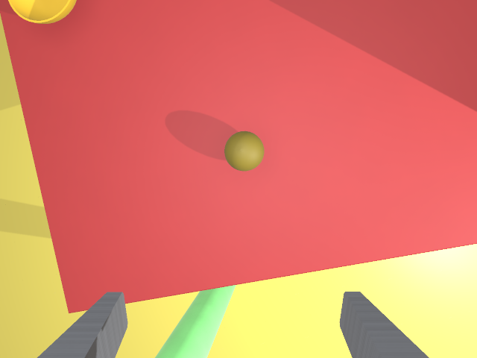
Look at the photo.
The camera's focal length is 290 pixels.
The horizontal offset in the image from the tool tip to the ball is 1.2cm to the right.
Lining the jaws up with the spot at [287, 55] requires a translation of 7.8cm to the right and 11.5cm up.
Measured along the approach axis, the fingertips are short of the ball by 29.2cm.
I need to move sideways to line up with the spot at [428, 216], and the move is 27.1cm to the right.
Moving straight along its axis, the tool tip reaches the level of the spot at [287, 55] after 37.8cm.
